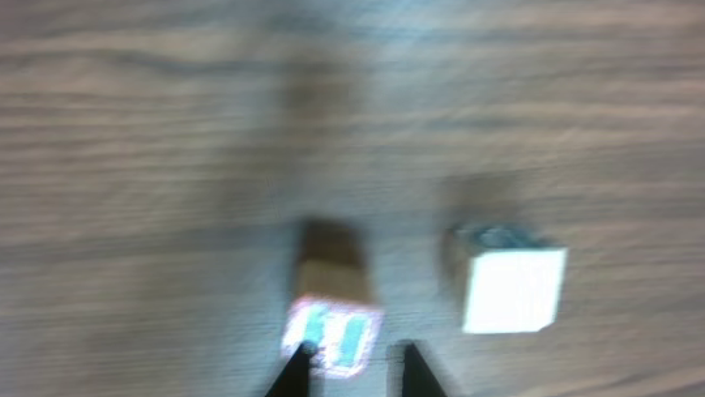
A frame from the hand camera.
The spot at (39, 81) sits 0.147 metres from the camera.
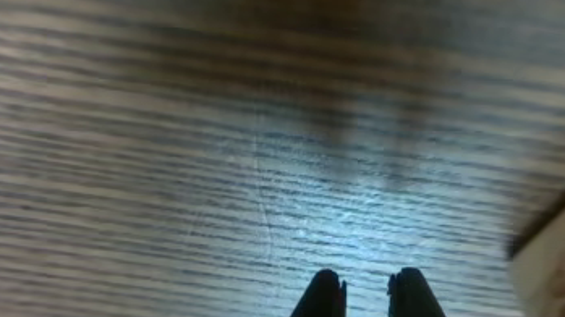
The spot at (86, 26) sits 0.103 metres from the camera.
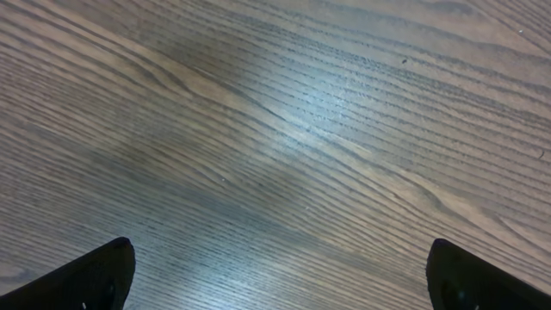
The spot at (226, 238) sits 0.193 metres from the camera.
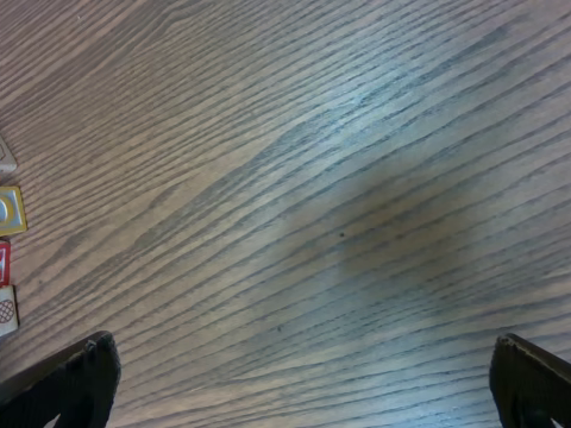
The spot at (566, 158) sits 0.174 metres from the camera.
